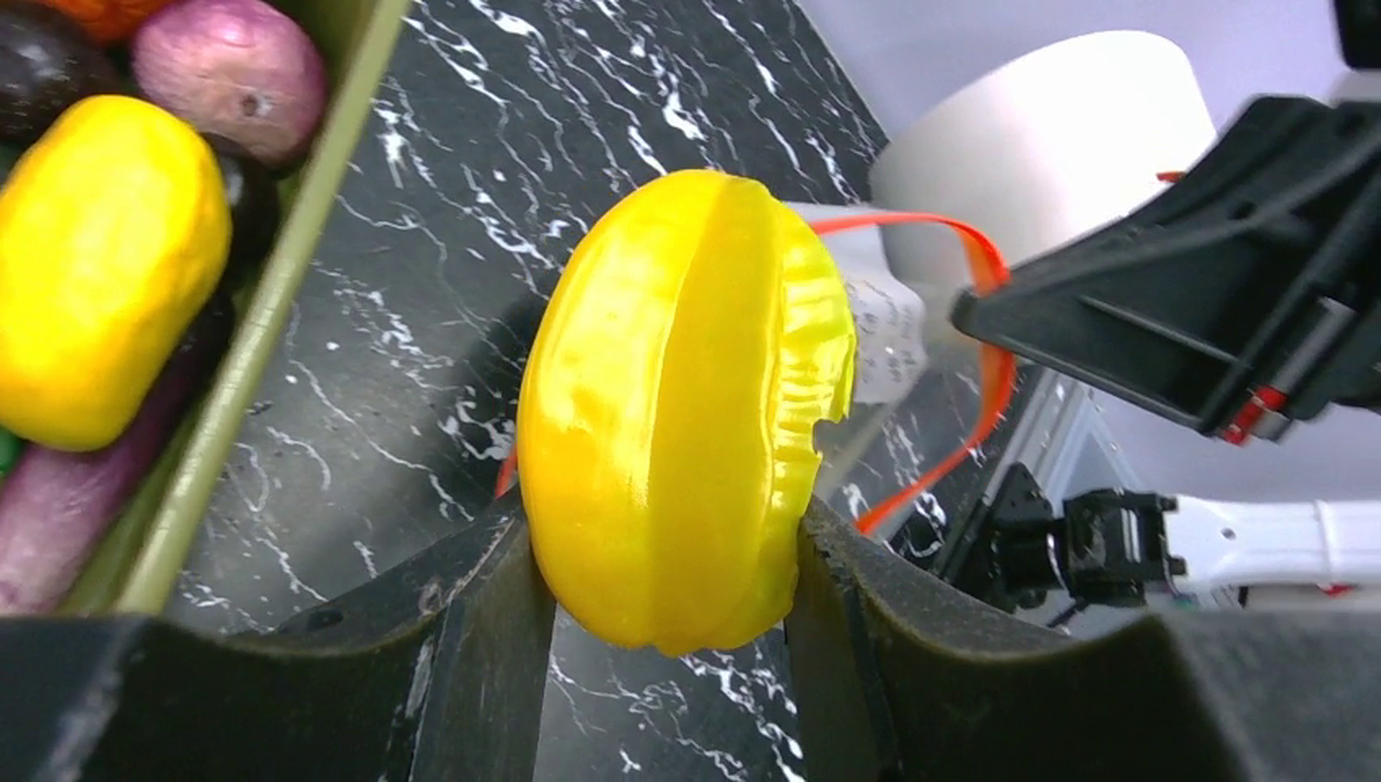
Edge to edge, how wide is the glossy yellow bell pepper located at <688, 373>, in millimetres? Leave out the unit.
49
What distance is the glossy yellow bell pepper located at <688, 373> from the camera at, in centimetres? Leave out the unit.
11.2
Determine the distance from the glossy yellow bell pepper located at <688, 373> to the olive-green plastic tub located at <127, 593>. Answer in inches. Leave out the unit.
6.0
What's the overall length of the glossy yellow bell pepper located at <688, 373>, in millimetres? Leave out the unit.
86
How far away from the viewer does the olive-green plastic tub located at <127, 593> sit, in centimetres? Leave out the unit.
16.7
